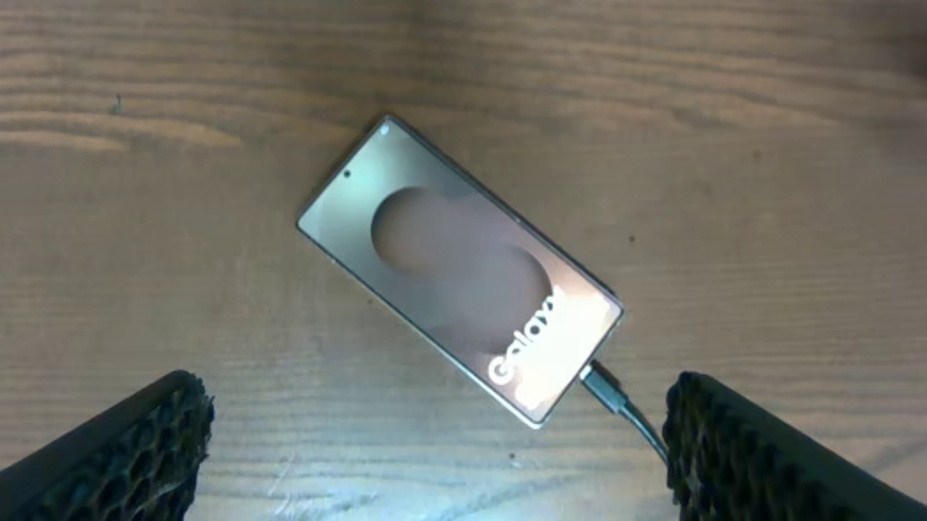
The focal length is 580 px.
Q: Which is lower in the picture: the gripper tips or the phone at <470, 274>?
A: the gripper tips
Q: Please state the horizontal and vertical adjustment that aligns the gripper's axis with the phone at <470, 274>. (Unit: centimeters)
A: right by 1.5 centimeters, then down by 8.9 centimeters
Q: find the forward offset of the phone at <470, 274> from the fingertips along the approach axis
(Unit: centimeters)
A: 17.7 centimeters
